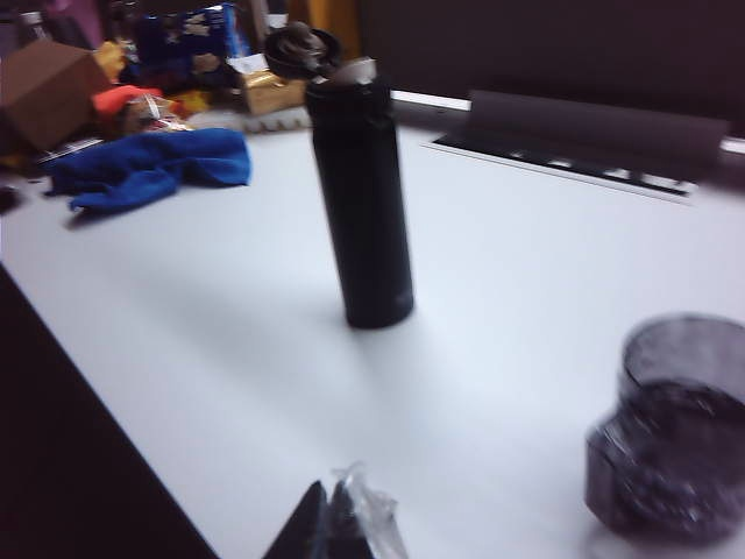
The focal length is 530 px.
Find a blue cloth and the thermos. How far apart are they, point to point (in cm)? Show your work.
Blue cloth: at (153, 164), depth ≈ 82.1 cm
Thermos: at (362, 192), depth ≈ 38.2 cm
Gap in the image plane ≈ 35.5 cm
Depth gap = 82.1 - 38.2 = 43.9 cm
Distance = √(gap in the image plane² + depth gap²) = √(35.5² + 43.9²) = 56.5 cm
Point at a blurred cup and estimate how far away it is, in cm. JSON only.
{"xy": [669, 431], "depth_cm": 23.4}
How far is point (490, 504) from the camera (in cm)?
30.7
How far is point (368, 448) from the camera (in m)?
0.35
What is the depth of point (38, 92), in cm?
86.1
